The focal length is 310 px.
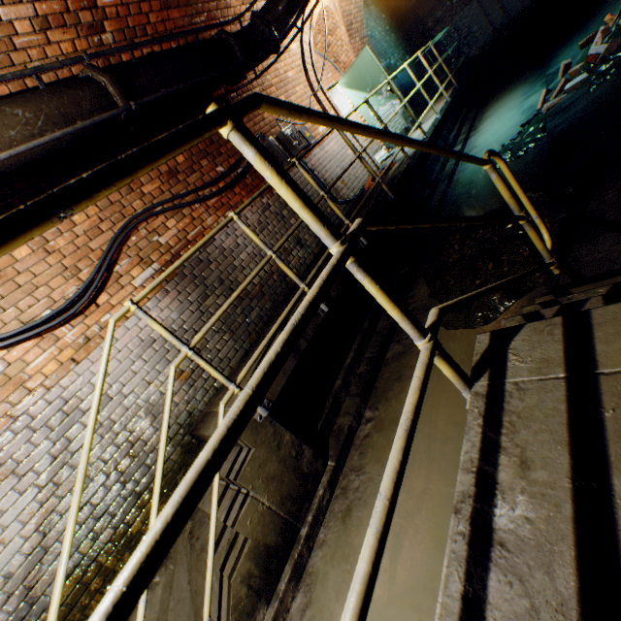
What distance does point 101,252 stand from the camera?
133 inches

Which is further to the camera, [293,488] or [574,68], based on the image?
[574,68]

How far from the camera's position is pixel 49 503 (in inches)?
105

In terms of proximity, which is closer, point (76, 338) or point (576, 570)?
point (576, 570)

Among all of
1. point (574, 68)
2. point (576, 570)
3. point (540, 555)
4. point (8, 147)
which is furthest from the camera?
point (574, 68)

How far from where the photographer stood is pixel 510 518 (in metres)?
0.80

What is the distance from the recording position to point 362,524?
2.25 metres

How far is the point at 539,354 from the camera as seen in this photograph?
41.9 inches

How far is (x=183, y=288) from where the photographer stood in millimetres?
3869

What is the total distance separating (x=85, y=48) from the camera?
10.2 feet

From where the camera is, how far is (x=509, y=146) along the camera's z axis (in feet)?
16.7

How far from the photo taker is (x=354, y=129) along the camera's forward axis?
4.03 ft

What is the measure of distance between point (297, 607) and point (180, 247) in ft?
12.3

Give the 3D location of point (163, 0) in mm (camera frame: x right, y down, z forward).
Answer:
(-1716, -3619, 3625)

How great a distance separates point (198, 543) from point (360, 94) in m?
9.20

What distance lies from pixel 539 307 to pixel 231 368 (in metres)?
3.30

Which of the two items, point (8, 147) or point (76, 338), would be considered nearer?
point (8, 147)

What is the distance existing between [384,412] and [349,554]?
1.13 metres

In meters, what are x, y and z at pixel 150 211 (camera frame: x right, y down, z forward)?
(-1.97, -1.23, 3.83)

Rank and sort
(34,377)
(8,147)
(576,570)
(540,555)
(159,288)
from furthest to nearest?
1. (159,288)
2. (34,377)
3. (8,147)
4. (540,555)
5. (576,570)

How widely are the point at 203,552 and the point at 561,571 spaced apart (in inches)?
108

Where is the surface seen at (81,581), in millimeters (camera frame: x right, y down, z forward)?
(-1953, 2318, 2654)

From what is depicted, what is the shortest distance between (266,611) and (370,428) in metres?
1.51
